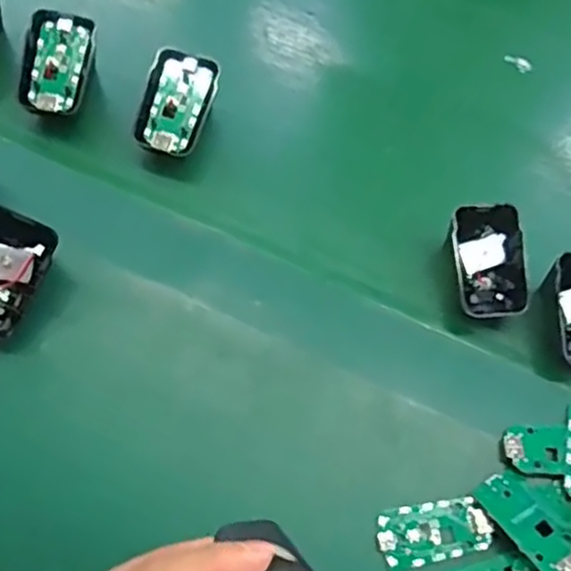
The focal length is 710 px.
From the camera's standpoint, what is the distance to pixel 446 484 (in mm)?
389

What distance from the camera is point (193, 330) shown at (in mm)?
415

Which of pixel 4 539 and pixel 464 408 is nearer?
pixel 4 539

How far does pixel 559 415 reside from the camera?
41.0 centimetres

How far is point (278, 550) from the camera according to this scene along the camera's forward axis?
26.6 cm

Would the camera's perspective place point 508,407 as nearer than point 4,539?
No

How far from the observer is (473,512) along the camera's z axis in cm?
38.0

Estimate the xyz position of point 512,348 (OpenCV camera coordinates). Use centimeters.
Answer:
(14.5, 4.2, 45.0)

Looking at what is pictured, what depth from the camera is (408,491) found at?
385mm

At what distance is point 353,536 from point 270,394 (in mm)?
91

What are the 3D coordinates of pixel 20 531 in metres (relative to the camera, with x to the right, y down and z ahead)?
(-0.139, 0.129, 0.362)

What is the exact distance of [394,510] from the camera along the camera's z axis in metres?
0.379

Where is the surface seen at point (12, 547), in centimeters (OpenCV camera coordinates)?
(-14.1, 13.6, 35.8)

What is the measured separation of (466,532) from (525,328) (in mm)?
151

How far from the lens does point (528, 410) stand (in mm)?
411

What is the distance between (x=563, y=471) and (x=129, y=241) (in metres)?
0.304

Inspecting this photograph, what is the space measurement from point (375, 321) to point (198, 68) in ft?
0.681

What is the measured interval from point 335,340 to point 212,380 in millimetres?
77

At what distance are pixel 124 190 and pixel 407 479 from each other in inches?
10.69

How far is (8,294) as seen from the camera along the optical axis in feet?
1.352
